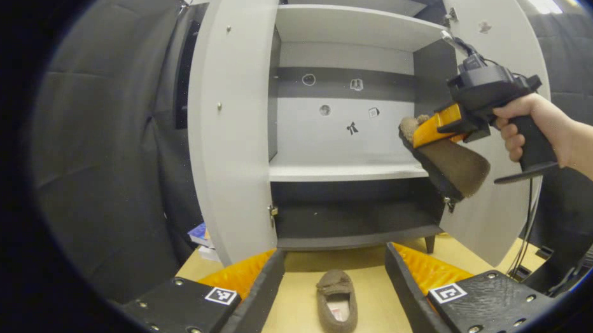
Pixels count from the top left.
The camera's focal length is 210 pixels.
what depth is the point at column 418, row 74 at
Answer in mm. Answer: around 538 mm
Which of the point at column 442, row 255 or the point at column 259, row 49 is the shorter distance from the camera? Answer: the point at column 259, row 49
What's the as-the-crow-flies distance from the point at column 259, row 49 to the point at column 278, row 191, in mm? Answer: around 530 mm
